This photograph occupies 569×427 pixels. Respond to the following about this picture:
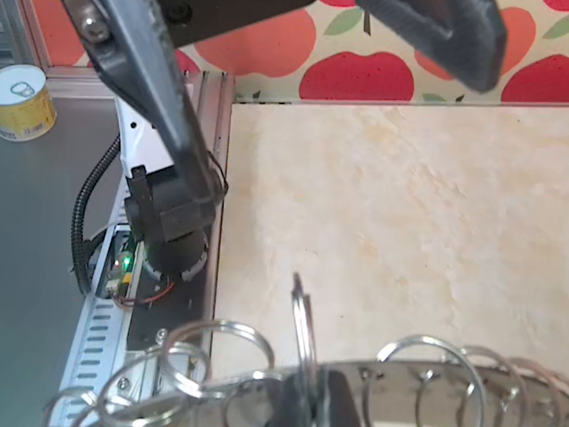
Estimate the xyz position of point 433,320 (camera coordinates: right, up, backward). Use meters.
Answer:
(0.158, -0.098, -0.596)

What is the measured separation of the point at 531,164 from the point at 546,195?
0.175 feet

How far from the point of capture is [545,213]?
68.2cm

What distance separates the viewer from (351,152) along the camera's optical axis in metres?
0.738

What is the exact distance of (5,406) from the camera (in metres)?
0.540

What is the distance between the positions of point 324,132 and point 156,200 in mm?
322

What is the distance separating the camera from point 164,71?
3.50 inches

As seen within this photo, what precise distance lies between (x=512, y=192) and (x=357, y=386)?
618 mm

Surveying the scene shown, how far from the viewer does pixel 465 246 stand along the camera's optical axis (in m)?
0.652

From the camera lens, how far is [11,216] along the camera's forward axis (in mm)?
662

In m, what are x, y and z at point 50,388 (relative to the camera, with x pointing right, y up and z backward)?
(-0.213, -0.142, -0.550)

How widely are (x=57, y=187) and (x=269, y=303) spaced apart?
300 mm

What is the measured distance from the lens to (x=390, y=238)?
25.80 inches

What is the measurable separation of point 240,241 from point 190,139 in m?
0.562

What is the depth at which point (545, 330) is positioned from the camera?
590mm

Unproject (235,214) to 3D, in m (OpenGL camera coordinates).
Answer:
(-0.058, 0.005, -0.672)

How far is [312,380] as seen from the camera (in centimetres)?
9.5

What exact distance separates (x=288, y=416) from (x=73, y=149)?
705 millimetres
